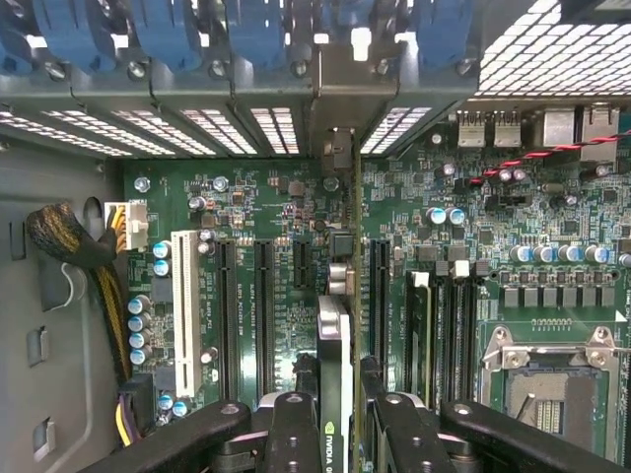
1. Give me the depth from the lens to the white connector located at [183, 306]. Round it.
8 in.
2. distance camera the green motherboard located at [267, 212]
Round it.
8 in.
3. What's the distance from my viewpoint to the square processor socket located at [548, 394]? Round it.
8 in.
